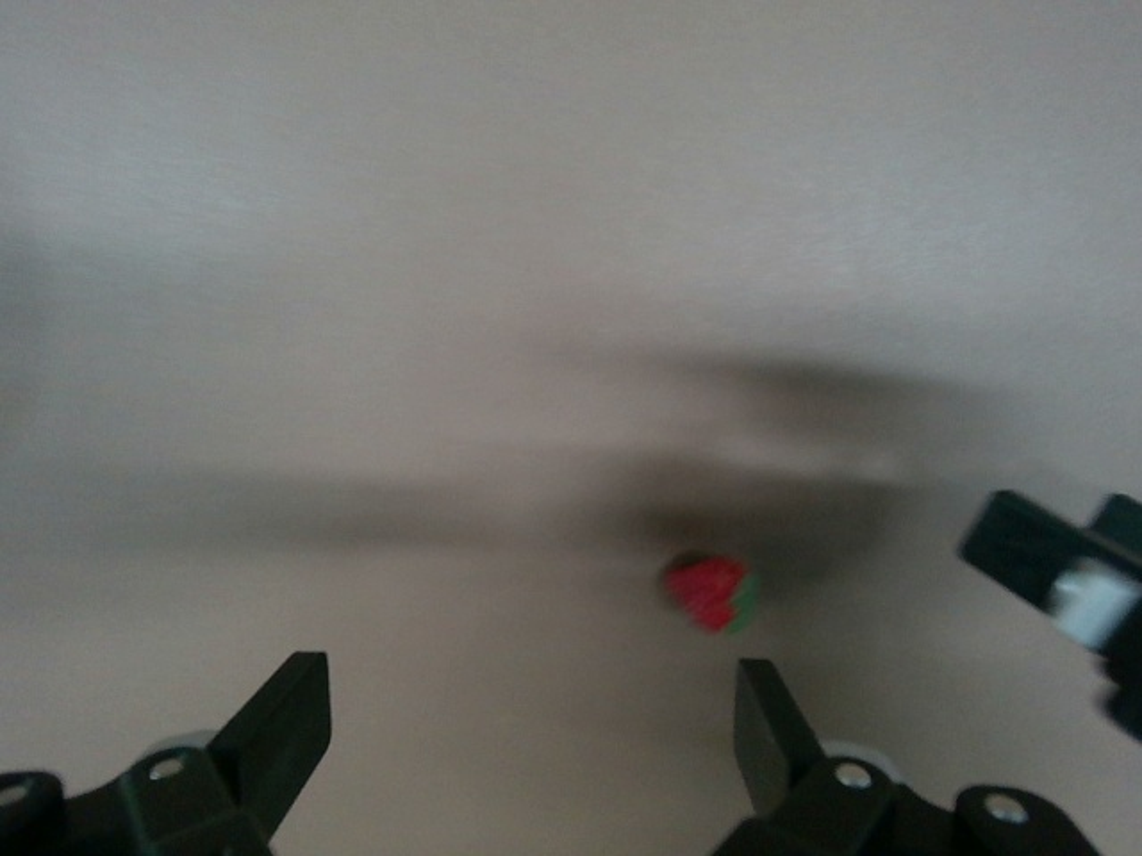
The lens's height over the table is 11 inches.
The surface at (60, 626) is 0 inches above the table.
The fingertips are 5 inches off the table.
